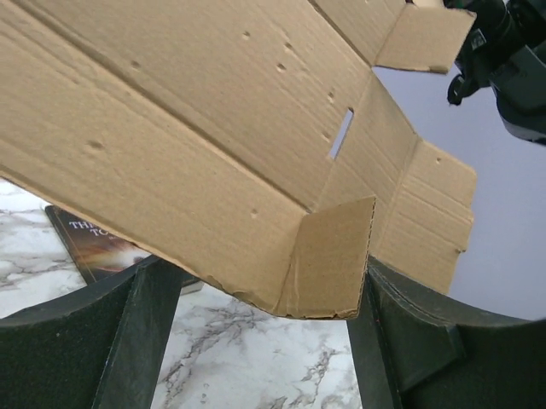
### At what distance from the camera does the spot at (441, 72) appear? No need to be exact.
About 16 centimetres.

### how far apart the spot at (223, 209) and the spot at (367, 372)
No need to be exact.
About 7 centimetres.

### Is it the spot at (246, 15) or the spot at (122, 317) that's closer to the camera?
The spot at (122, 317).

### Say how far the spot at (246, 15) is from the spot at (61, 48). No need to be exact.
About 7 centimetres.

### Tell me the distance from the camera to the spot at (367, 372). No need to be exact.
About 10 centimetres.

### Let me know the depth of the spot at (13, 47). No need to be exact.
About 9 centimetres.

